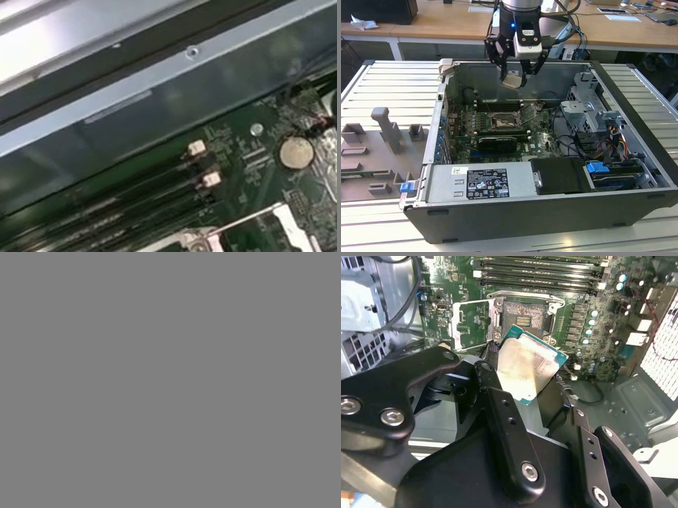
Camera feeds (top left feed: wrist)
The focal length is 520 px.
Which one is less deep in the scene, pixel [318, 27] or pixel [184, 140]?

pixel [318, 27]

What's the depth to pixel [80, 194]? Round it. Don't use digits.

thirty-one centimetres

Give me the range from the camera to pixel [204, 230]. Round it. Don't use digits.

thirty-one centimetres

